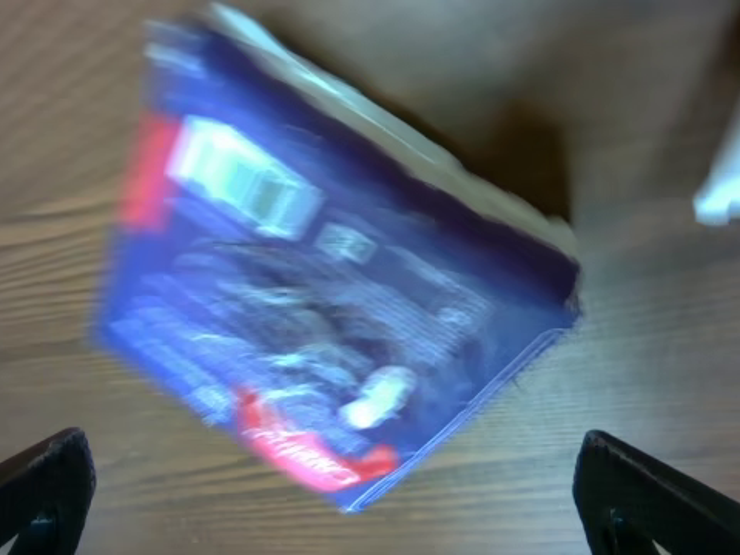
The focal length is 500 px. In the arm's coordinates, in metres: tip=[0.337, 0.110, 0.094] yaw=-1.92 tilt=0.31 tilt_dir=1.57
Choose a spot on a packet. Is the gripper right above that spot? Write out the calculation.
Packet: pixel (341, 287)
Spot straight below the gripper: (383, 318)
Gap right in the image ≈ -0.012 m
Gap up in the image ≈ 0.007 m
Image right, in the arm's axes = (cos(yaw), sin(yaw)) = (cos(-1.92), sin(-1.92)) = (-0.342, -0.940)
Image up, in the arm's axes = (-sin(yaw), cos(yaw)) = (0.940, -0.342)
Move = gap right × image right + gap up × image up = -0.012 × (-0.342, -0.940) + 0.007 × (0.940, -0.342) = (0.011, 0.009) m
New position = tip + move = (0.337, 0.110) + (0.011, 0.009) = (0.348, 0.119) m
Distance to move = √(0.011² + 0.009²) = 0.014 m
Lined up (within 0.02 m)? 0.014 < 0.02, so yes
